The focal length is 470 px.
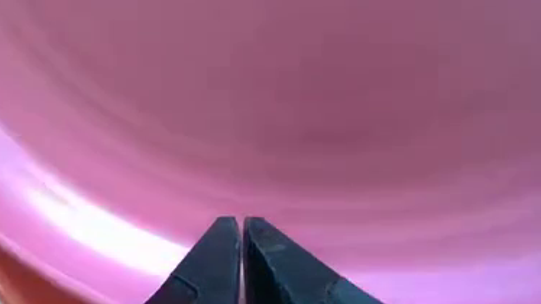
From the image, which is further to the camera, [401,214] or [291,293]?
[401,214]

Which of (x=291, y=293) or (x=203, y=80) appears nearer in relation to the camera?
(x=291, y=293)

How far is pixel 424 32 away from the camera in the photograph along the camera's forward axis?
11.5 cm

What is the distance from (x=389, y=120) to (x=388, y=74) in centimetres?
1.2

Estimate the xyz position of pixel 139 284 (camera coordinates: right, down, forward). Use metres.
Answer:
(-0.038, 0.038, 0.131)

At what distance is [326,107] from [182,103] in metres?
0.040

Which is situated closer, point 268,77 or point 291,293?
point 291,293

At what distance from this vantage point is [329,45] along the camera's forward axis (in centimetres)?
12.1

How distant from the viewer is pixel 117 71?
134 mm

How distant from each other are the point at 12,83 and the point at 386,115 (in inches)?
4.30

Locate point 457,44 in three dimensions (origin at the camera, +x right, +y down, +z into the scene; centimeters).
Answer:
(4.2, -2.4, 11.5)

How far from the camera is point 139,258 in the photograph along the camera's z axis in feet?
0.441

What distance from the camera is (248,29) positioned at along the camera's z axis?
12.3cm

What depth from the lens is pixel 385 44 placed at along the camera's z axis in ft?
0.387

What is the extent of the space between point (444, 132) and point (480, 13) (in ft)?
0.094

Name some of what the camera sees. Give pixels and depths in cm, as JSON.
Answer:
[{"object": "plate", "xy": [321, 80], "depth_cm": 12.5}]

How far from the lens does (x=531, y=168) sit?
12.3cm

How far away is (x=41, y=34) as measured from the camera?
132 mm
